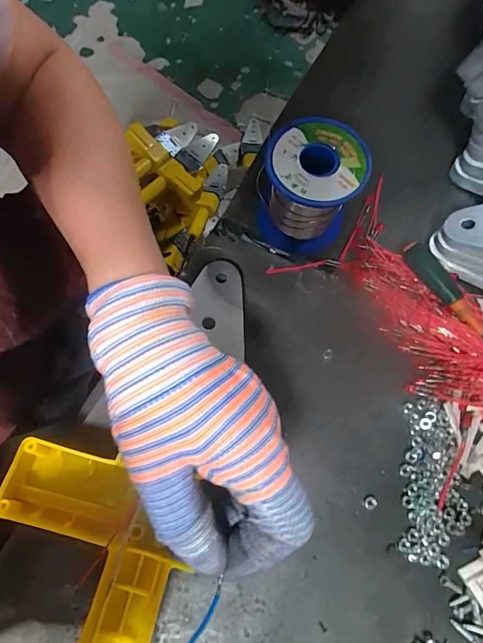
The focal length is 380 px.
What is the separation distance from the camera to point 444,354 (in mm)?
267

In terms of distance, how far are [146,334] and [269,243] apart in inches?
6.22

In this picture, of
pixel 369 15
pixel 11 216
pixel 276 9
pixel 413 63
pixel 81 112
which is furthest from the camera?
pixel 276 9

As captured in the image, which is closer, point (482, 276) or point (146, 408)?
point (146, 408)

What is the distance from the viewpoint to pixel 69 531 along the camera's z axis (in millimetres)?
212

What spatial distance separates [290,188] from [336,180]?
2.9 cm

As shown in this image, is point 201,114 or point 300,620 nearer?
point 300,620

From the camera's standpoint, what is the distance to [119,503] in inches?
8.86

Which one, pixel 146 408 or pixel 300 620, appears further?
pixel 300 620

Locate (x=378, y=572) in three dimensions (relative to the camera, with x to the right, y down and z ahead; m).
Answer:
(0.082, 0.150, 0.233)

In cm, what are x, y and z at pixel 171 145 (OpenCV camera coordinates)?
(-19.2, -47.7, 103.5)

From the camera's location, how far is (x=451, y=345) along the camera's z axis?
10.54 inches

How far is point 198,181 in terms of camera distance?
98.9 cm

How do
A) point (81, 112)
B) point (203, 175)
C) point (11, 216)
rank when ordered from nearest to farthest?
1. point (81, 112)
2. point (11, 216)
3. point (203, 175)

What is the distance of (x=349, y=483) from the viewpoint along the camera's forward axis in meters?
0.246

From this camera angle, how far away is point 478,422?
0.258 m

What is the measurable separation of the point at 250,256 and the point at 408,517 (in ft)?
0.662

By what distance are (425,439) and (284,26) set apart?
183.8cm

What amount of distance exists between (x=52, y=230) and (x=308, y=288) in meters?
0.216

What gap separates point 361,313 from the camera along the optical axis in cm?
27.8

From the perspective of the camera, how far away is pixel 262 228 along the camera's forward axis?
0.969 ft

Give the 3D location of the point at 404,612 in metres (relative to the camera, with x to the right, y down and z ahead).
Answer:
(0.095, 0.170, 0.227)

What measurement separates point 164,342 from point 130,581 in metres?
0.140
